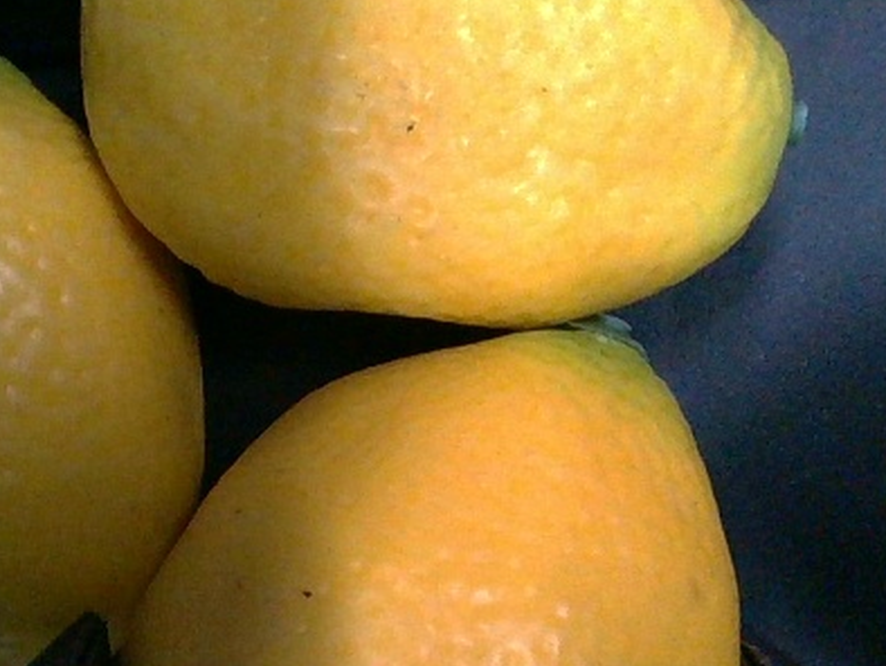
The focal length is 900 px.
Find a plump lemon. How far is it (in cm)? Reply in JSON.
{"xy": [502, 113], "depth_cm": 8.0}
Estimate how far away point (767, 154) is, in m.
0.091
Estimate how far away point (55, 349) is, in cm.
9.5
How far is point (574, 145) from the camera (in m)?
0.082
